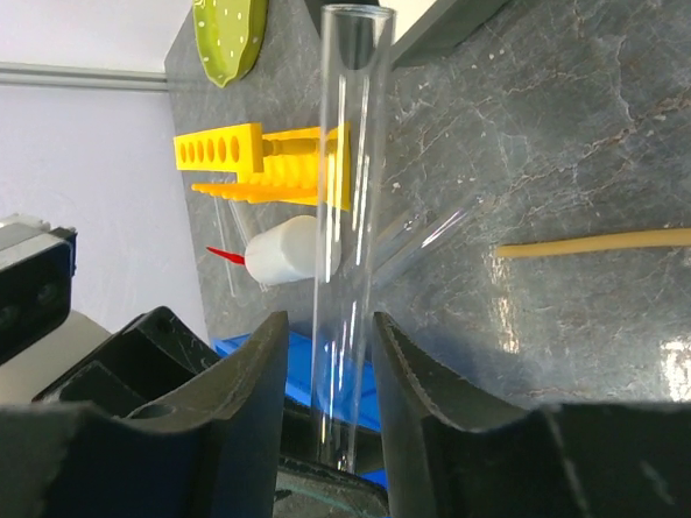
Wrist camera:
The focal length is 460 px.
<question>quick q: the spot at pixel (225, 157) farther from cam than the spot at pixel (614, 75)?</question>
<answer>yes</answer>
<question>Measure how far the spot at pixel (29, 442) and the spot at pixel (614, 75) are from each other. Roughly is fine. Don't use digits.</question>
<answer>two hundred fifty-nine millimetres</answer>
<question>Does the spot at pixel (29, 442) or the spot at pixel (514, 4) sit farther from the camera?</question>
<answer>the spot at pixel (514, 4)</answer>
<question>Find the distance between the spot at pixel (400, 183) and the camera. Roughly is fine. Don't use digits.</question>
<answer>three hundred fifty-three millimetres</answer>
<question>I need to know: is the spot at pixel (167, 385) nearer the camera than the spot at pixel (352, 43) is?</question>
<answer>no</answer>
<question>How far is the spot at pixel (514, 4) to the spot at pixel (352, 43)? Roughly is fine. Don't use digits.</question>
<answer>one hundred eighty-five millimetres</answer>
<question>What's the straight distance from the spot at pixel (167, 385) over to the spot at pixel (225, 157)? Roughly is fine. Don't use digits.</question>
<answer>two hundred seventy millimetres</answer>
